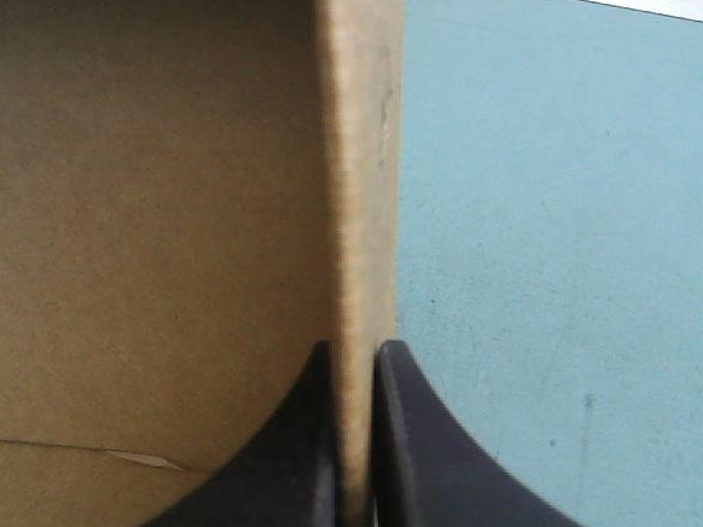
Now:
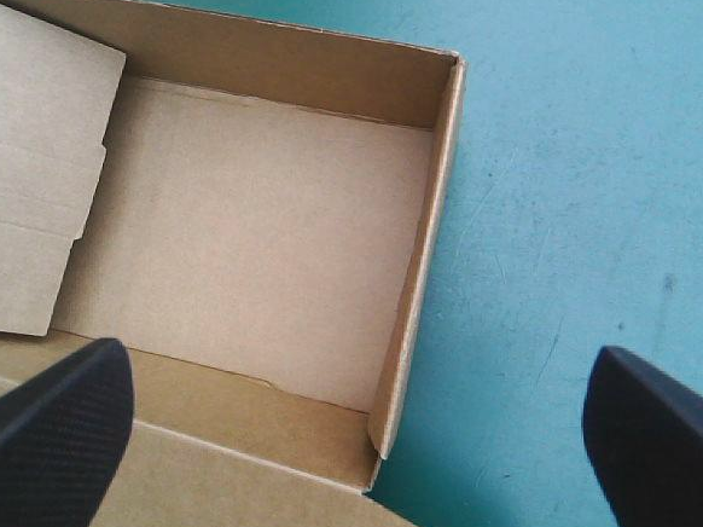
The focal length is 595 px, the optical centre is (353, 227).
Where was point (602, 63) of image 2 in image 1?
[520, 212]
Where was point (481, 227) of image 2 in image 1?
[426, 349]
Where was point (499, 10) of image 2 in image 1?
[435, 164]
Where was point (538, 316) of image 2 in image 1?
[480, 433]
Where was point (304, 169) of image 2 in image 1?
hidden
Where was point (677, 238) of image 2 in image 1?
[591, 362]
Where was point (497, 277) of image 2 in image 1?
[442, 396]
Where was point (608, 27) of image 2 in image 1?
[522, 184]
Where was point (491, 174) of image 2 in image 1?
[433, 300]
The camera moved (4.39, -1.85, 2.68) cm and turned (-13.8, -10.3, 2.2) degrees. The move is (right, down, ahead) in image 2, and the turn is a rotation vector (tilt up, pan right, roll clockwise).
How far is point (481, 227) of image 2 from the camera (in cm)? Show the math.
Match in image 1: (426, 349)
Lens distortion: small
With the camera's turn undone = (426, 349) rotated by (13.8, 10.3, -2.2) degrees = (538, 201)
Parallax in x = 538 - 481 = 57 px
Pixels from centre = 538 - 353 = 185 px
Depth = (focal length · move right - pixels from centre · move ahead) / parallax = (595 · 4.39 - 185 · 2.68) / 57 = (2612.05 - 495.8) / 57 = 2116.25 / 57 = 37.1 cm
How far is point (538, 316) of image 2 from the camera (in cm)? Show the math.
Match in image 1: (480, 433)
Lens distortion: small
With the camera's turn undone = (480, 433) rotated by (13.8, 10.3, -2.2) degrees = (593, 282)
Parallax in x = 593 - 538 = 55 px
Pixels from centre = 593 - 353 = 240 px
Depth = (focal length · move right - pixels from centre · move ahead) / parallax = (595 · 4.39 - 240 · 2.68) / 55 = (2612.05 - 643.2) / 55 = 1968.85 / 55 = 35.8 cm
